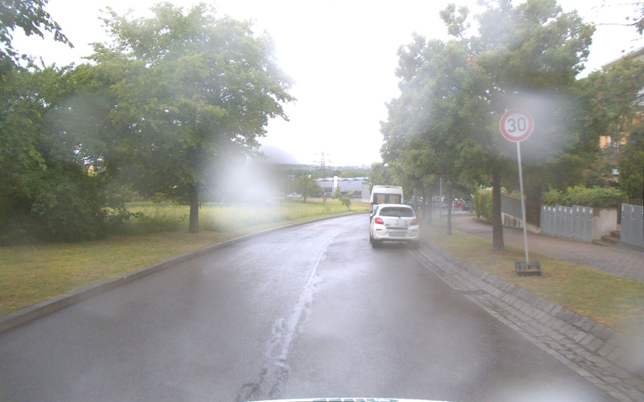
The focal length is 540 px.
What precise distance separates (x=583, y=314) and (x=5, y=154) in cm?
713

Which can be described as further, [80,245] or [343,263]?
[80,245]

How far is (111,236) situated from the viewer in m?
17.3

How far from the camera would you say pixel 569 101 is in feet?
33.2

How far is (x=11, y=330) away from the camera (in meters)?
6.21

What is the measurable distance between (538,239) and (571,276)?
13.0 metres

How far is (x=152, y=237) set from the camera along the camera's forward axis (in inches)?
733

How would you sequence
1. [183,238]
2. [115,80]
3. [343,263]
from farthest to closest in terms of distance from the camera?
[183,238], [115,80], [343,263]

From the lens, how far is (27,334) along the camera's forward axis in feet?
20.6

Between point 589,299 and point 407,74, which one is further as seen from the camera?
point 407,74

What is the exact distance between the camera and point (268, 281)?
34.1 ft

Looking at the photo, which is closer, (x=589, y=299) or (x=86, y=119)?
(x=589, y=299)

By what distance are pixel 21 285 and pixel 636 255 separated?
14.4 meters

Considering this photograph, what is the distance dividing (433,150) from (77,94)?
1023cm

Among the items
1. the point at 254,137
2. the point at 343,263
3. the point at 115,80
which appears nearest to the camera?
the point at 343,263

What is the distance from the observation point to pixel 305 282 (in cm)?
1048

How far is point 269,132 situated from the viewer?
22265 millimetres

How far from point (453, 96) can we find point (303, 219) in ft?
90.1

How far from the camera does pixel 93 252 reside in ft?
45.3

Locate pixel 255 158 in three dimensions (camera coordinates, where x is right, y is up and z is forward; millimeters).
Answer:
(-3012, 1574, 22859)

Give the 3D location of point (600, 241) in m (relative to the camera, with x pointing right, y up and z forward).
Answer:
(9.46, -1.43, 18.75)

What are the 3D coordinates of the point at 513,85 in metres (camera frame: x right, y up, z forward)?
(3.98, 2.29, 11.55)

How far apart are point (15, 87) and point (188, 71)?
10.5 m
